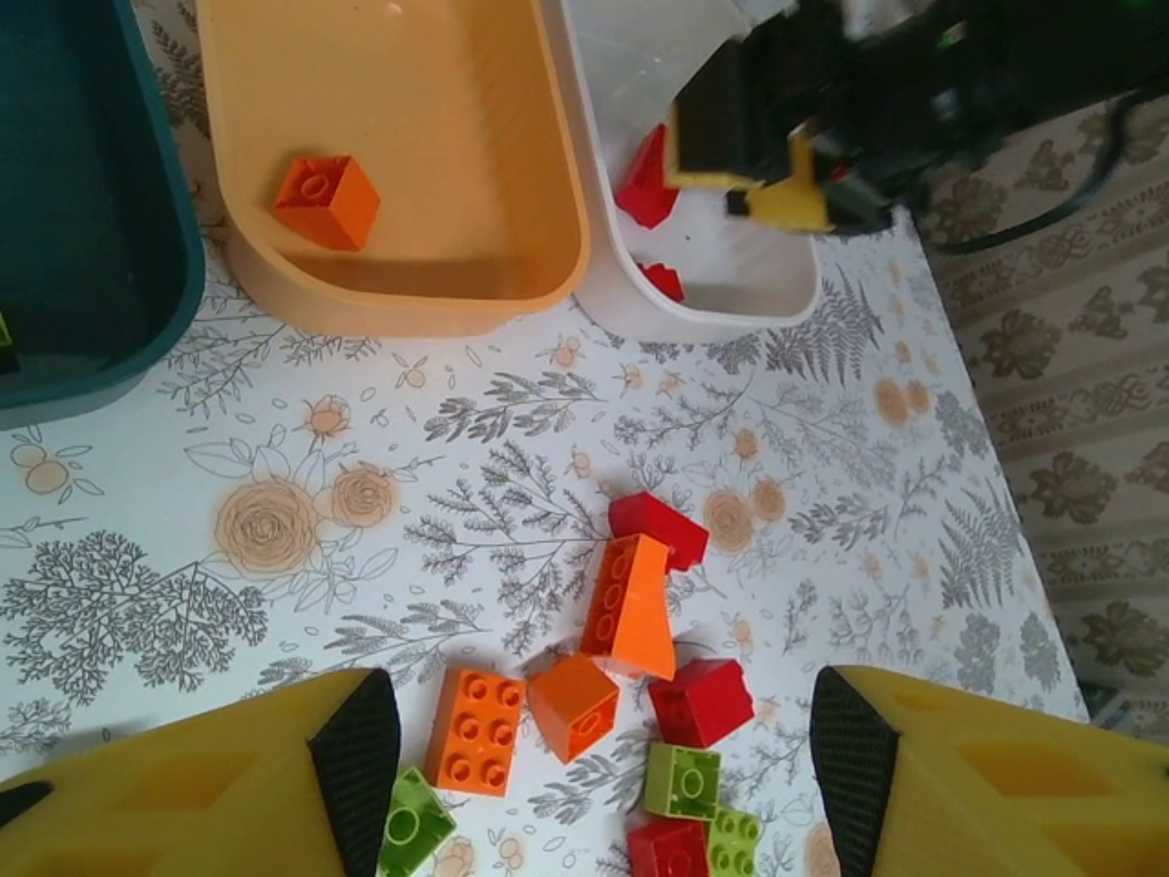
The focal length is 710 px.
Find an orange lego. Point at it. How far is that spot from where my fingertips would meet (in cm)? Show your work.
Where the fingertips would meet: at (604, 700), depth ≈ 9.4 cm
Orange lego: at (477, 720), depth ≈ 29.7 cm
Forward = object depth − fingertip depth = 29.7 − 9.4 = 20.3 cm
Right of the fingertips ≈ -4.9 cm
Down from the fingertips ≈ 8.3 cm
Distance = √(forward² + right² + down²) = √(20.3² + (-4.9)² + 8.3²) = 22.5 cm
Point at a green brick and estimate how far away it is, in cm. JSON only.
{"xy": [684, 775], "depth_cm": 34.7}
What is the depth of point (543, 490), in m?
0.371
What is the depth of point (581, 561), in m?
0.372
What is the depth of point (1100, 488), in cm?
63.2
